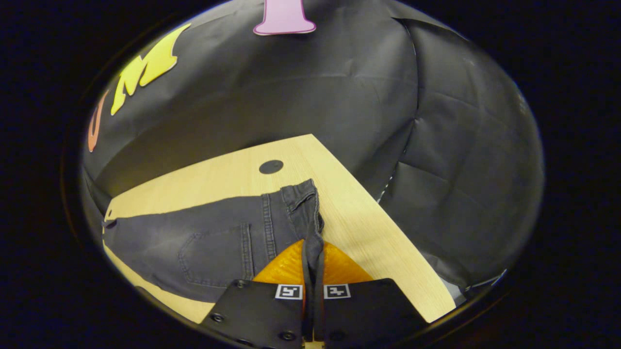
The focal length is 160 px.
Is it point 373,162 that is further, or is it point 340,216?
point 373,162

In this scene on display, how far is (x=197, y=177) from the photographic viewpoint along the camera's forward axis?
1.034 ft

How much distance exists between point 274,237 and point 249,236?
0.114 feet

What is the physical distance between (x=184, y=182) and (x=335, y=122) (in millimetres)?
450

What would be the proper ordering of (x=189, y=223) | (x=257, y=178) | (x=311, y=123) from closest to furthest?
(x=189, y=223) → (x=257, y=178) → (x=311, y=123)

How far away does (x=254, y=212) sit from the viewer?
0.211 meters

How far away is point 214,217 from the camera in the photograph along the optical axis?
0.205 meters

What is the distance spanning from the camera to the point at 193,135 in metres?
0.317

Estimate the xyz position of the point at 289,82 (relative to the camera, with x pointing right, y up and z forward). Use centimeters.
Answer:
(-5.3, 26.9, 31.4)

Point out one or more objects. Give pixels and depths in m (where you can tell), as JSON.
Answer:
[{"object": "waistband", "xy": [310, 213]}, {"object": "wooden table", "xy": [349, 198], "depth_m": 0.217}]

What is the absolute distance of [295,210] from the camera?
20.7cm

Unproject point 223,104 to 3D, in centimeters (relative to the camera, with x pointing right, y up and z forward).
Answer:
(-21.3, 20.3, 29.7)

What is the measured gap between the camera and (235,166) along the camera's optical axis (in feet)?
1.094

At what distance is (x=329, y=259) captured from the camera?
0.106 metres

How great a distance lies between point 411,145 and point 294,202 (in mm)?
489

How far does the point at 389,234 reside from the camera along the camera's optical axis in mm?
158

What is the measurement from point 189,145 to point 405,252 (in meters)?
0.526
